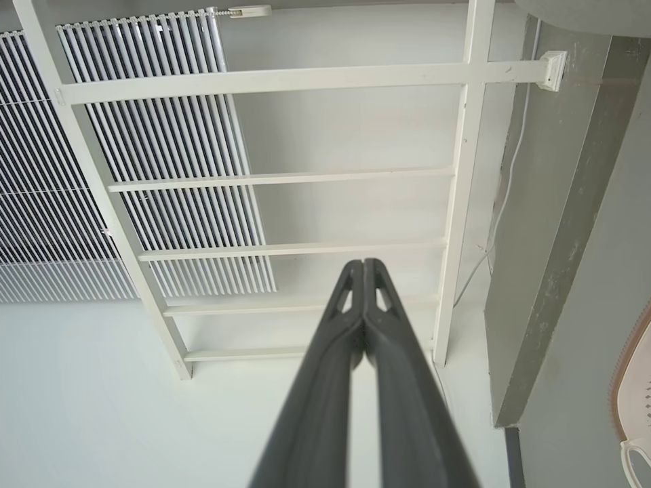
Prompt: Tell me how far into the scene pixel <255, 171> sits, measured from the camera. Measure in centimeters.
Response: ~102.4cm.

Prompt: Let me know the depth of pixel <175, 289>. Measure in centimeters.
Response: ~107.6cm.

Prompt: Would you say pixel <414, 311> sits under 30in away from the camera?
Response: No.

